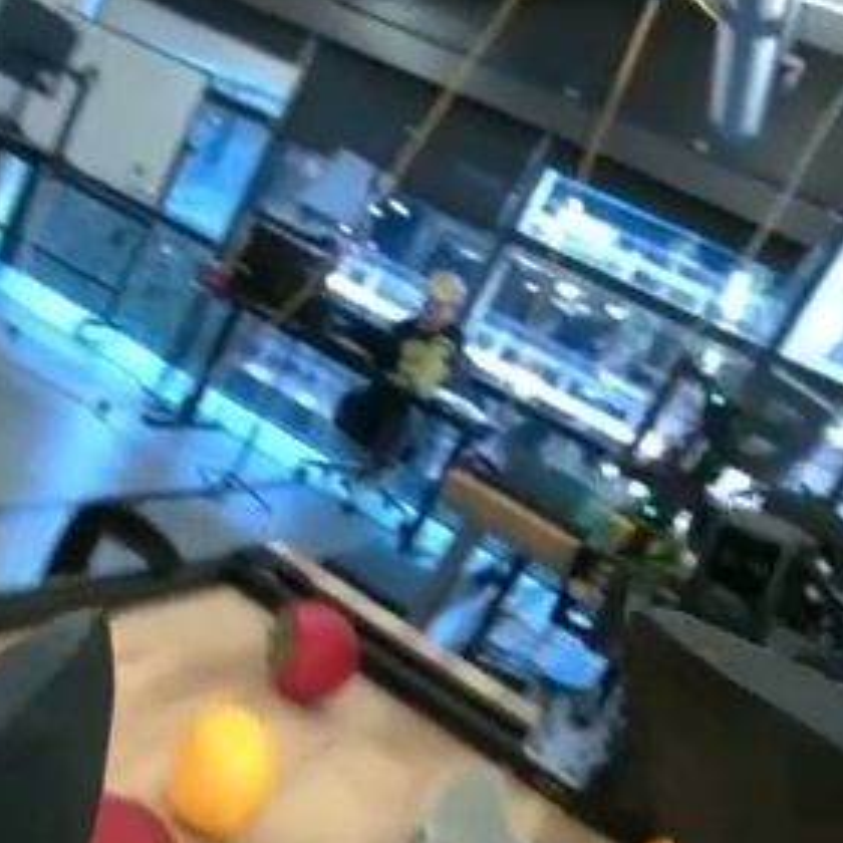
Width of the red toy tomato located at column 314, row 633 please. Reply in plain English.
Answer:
Edge to edge, the red toy tomato located at column 314, row 633 spans 6.4 cm.
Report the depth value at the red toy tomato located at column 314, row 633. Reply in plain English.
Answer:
Relative to the camera, the red toy tomato located at column 314, row 633 sits at a depth of 68.4 cm.
